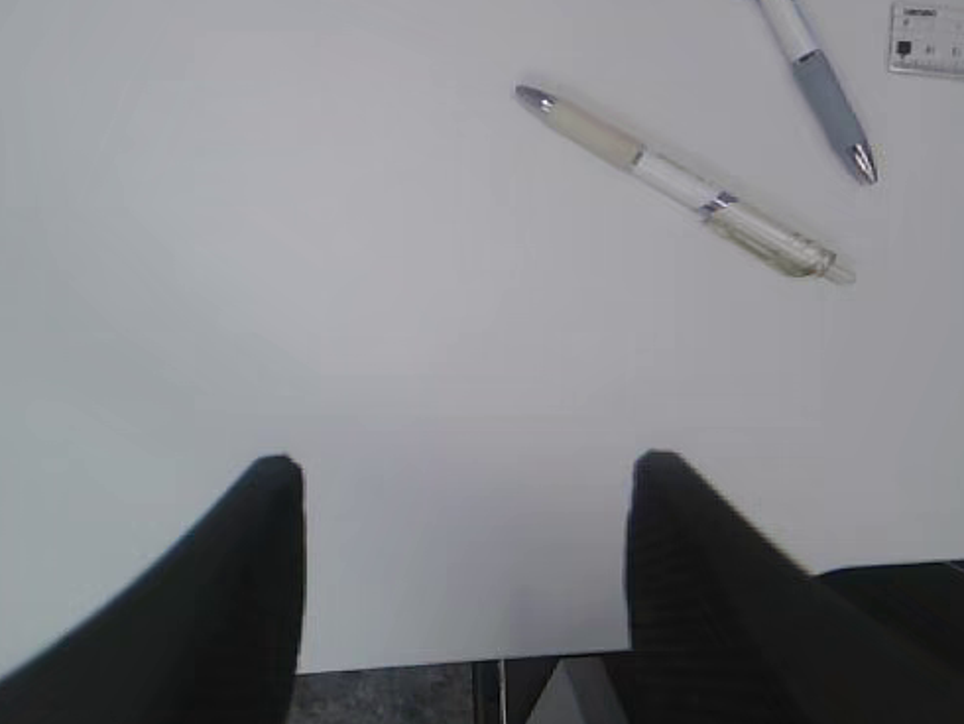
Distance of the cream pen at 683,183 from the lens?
372 millimeters
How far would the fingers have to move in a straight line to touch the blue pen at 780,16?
318 millimeters
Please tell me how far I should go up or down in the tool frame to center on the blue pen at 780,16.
up by 28 millimeters
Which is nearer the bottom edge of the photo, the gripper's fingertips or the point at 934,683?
the point at 934,683
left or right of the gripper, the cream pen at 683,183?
right
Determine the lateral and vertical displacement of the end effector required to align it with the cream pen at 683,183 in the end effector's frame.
right by 87 millimeters and down by 30 millimeters
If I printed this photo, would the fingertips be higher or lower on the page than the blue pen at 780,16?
lower
